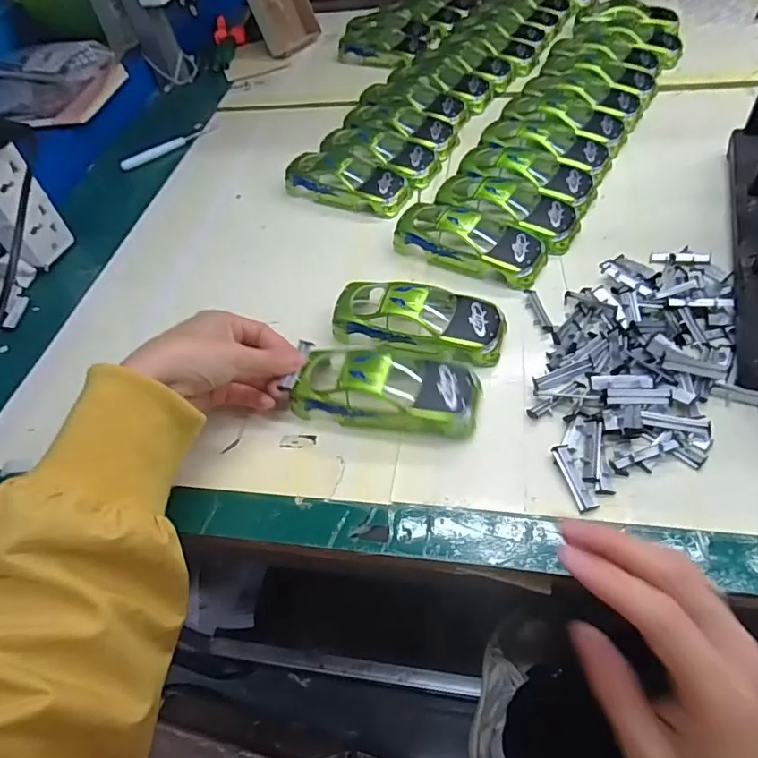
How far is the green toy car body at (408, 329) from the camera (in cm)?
38.8
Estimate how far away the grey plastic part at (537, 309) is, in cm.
40.2
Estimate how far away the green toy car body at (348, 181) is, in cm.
51.6
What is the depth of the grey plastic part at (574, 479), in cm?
31.4
